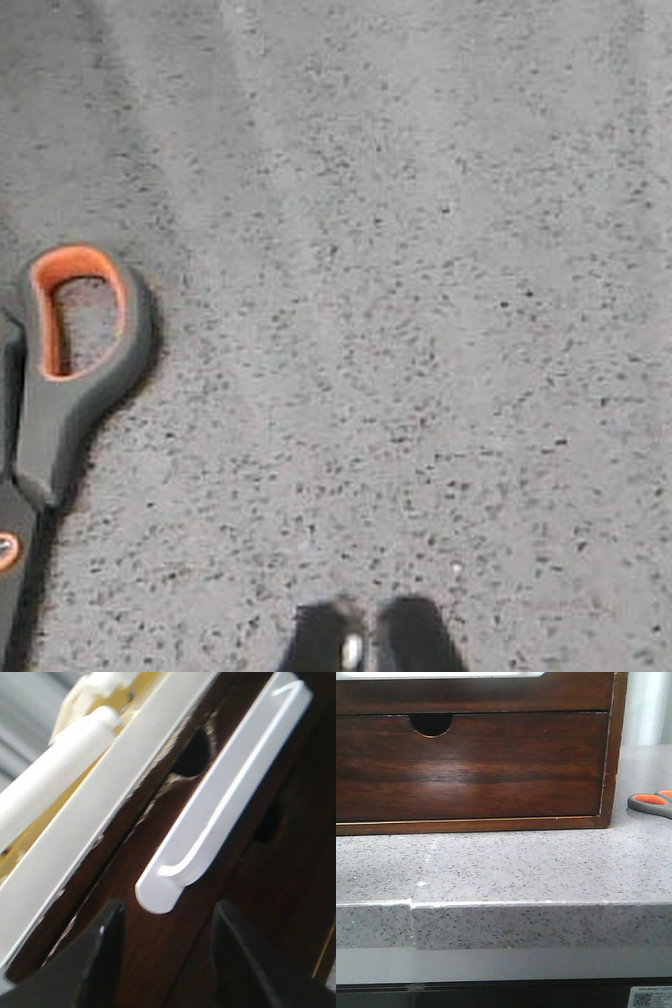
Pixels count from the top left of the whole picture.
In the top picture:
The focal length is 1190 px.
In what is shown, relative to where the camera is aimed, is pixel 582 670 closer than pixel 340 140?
Yes

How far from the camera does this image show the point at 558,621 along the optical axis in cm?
23.8

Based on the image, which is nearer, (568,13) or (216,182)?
(216,182)

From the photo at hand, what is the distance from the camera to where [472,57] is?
1.409 feet

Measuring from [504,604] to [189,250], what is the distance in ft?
0.558

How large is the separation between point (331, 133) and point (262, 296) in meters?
0.089

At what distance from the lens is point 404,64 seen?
0.435 meters

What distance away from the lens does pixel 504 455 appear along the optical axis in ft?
0.907

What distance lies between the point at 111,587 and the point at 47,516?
0.104 feet

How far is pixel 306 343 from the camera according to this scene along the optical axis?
32.4 centimetres

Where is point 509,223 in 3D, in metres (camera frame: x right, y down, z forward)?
(0.050, -0.033, 0.346)

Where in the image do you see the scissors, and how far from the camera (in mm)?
(10, 497), 287 mm

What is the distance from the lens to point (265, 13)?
1.618ft

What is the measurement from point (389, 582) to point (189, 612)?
4.4 cm

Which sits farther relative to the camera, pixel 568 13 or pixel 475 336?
pixel 568 13

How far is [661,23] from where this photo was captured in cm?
42.0

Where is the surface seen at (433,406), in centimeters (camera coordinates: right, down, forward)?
(2.4, 1.8, 29.4)

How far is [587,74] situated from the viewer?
15.84 inches
